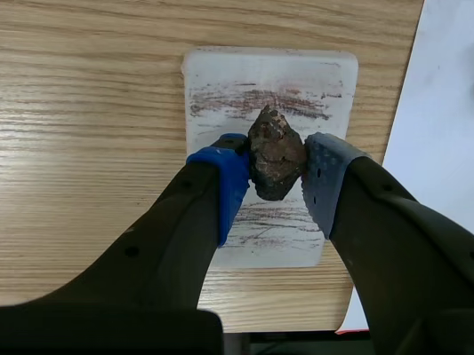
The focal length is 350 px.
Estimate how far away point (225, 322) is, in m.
0.199
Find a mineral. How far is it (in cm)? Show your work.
Location: (275, 143)
Opposite edges: (250, 154), (305, 151)
Size in pixels = sqrt((305 - 250)^2 + (154 - 151)^2) = 55 px
Physical size ≈ 2.2 cm
Depth = focal length * physical size / size in pixels = 350 * 2.2 / 55 = 14.0 cm
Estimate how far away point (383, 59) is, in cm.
13.2
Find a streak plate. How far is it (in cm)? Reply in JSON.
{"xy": [268, 101], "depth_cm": 12.7}
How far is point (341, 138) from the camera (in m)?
0.137
